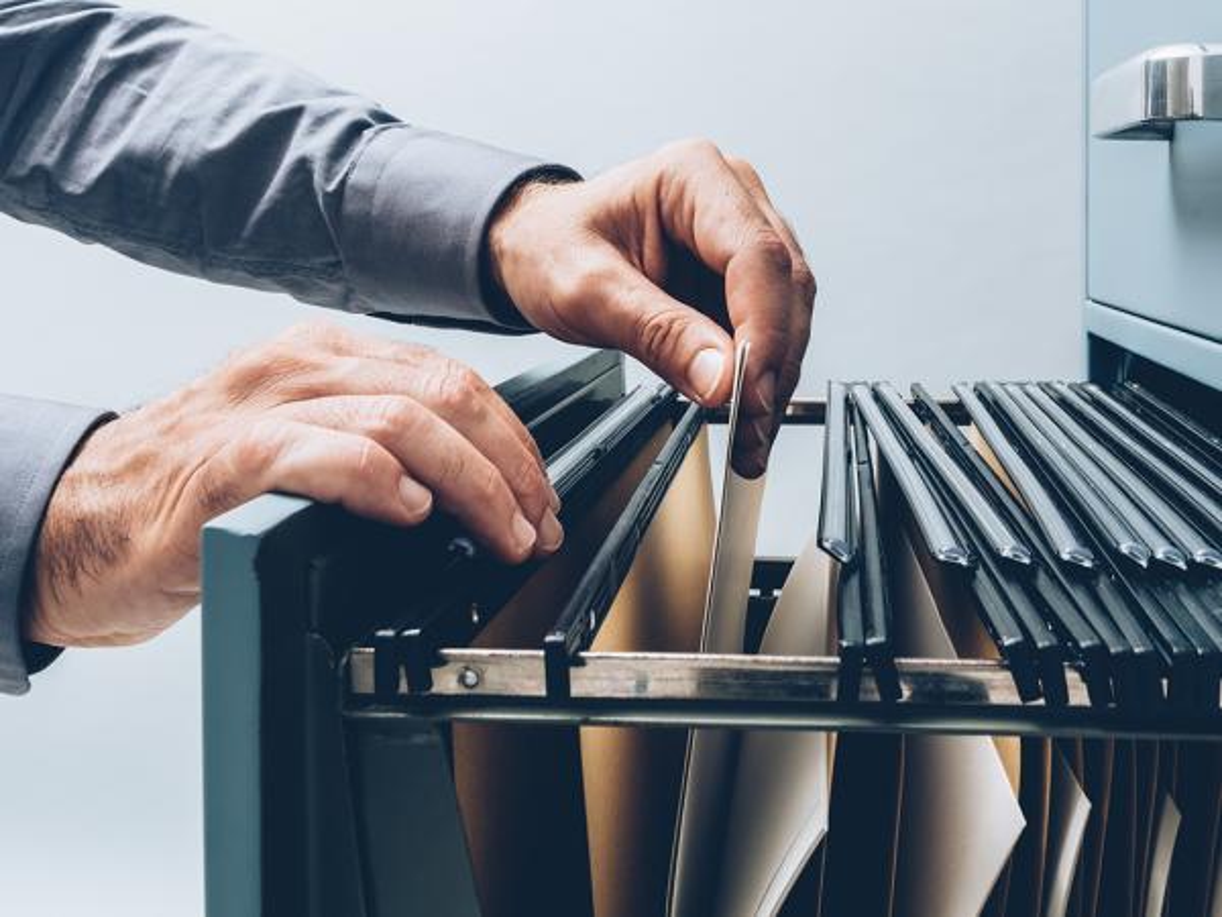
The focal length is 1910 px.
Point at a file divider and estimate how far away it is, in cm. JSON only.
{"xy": [874, 573], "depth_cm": 76.4}
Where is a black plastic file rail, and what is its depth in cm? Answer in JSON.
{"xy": [614, 557], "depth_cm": 79.9}
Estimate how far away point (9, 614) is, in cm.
87.9
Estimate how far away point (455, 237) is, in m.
1.18
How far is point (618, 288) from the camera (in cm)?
99.8
